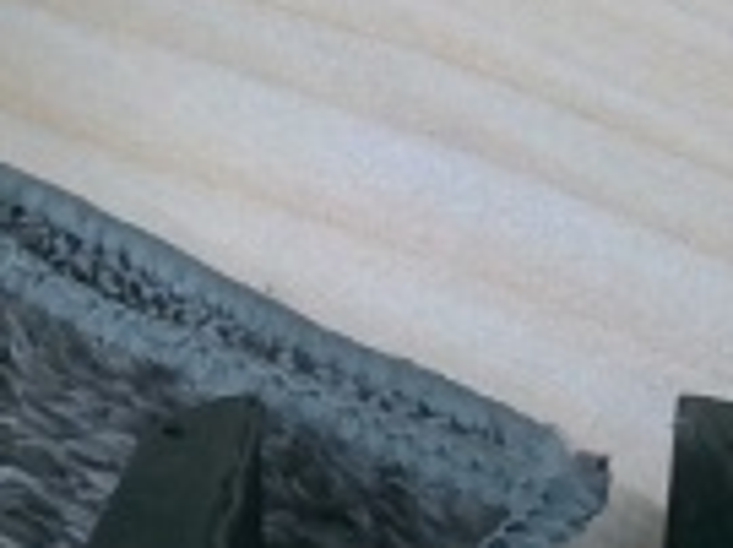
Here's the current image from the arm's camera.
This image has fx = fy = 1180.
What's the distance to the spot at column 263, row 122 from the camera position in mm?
Somewhere near 139 millimeters.
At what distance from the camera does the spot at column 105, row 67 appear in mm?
It's 146 millimeters away.
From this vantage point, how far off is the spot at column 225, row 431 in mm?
Roughly 86 millimeters.
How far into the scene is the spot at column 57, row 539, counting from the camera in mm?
Looks like 98 millimeters.
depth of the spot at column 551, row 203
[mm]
Roughly 130 millimeters.
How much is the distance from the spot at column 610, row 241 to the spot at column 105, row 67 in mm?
I get 64 millimeters.
